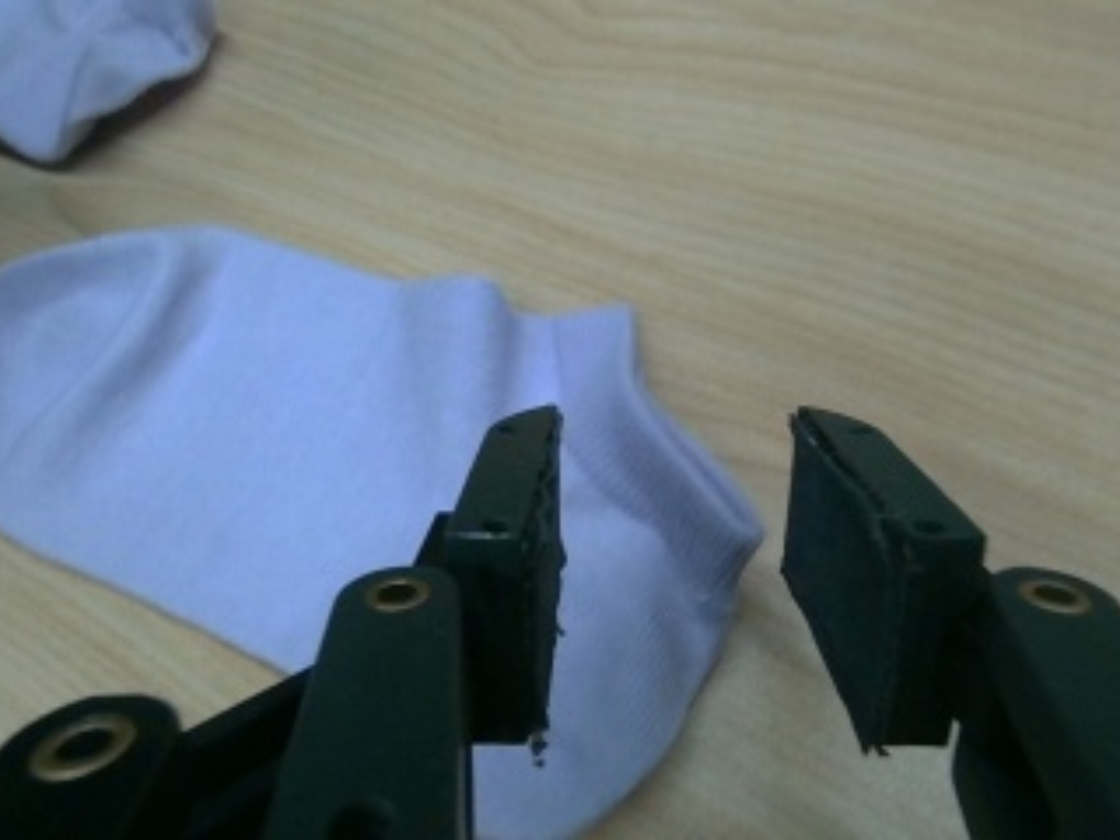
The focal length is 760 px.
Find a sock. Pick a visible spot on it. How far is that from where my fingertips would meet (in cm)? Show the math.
Where the fingertips would meet: at (671, 463), depth ≈ 11.2 cm
Sock: at (222, 400), depth ≈ 16.0 cm
Forward = object depth − fingertip depth = 16.0 − 11.2 = 4.8 cm
Right of the fingertips ≈ -9.1 cm
Down from the fingertips ≈ -1.0 cm
Straight-line distance = √(forward² + right² + down²) = √(4.8² + (-9.1)² + (-1.0)²) = 10.3 cm
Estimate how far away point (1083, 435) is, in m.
0.138
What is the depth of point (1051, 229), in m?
0.161
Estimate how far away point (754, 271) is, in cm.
16.5
